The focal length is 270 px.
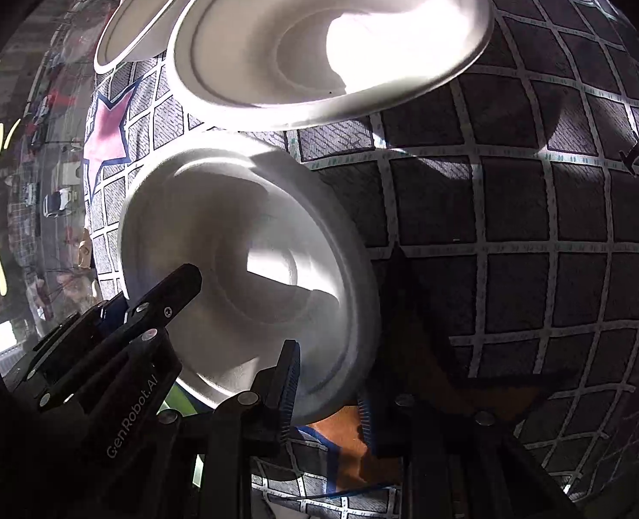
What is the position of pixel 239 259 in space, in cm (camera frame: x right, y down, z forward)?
(-4.1, 0.0, 13.4)

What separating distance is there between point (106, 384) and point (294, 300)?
9.3cm

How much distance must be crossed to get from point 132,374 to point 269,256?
3.20 inches

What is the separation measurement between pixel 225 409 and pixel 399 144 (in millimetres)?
123

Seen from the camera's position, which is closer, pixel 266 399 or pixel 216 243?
pixel 266 399

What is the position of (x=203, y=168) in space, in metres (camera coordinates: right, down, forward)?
(-0.048, -0.038, 0.099)

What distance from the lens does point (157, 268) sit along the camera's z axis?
136mm

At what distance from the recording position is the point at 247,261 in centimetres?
13.3

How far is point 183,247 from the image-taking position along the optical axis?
0.14 meters

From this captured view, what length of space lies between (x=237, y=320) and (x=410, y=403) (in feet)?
0.33

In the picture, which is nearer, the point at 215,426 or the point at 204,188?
the point at 215,426

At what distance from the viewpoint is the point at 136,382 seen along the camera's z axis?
0.07m

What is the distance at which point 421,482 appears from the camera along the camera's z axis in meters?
0.04

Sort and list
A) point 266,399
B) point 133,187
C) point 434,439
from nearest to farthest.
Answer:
point 434,439 → point 266,399 → point 133,187

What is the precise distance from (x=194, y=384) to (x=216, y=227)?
0.09 meters

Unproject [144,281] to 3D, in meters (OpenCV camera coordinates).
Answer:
(-0.103, 0.011, 0.133)

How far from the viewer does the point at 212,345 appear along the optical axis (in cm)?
13.9

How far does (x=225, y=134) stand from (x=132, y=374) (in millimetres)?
89

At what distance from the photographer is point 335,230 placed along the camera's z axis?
0.266 feet

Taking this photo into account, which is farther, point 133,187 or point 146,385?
point 133,187

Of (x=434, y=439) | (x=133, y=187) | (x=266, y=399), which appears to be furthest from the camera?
(x=133, y=187)

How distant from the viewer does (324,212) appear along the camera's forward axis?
0.265ft

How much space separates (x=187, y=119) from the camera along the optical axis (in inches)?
5.61
